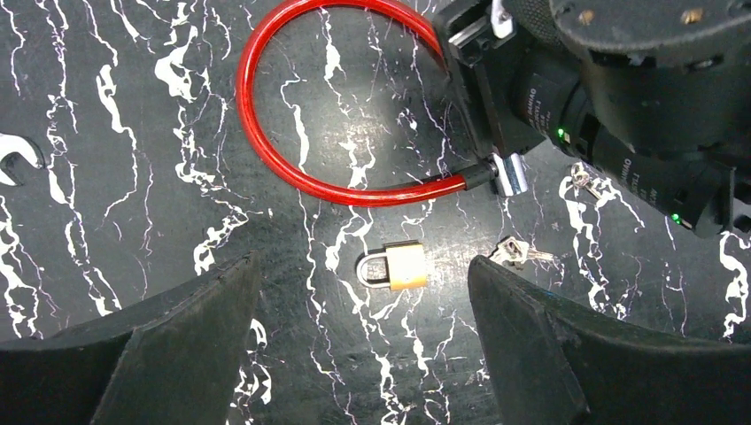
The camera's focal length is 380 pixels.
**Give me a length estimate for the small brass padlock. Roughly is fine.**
approx. 58 mm

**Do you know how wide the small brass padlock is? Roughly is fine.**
approx. 38 mm

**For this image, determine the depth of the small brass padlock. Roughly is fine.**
approx. 319 mm

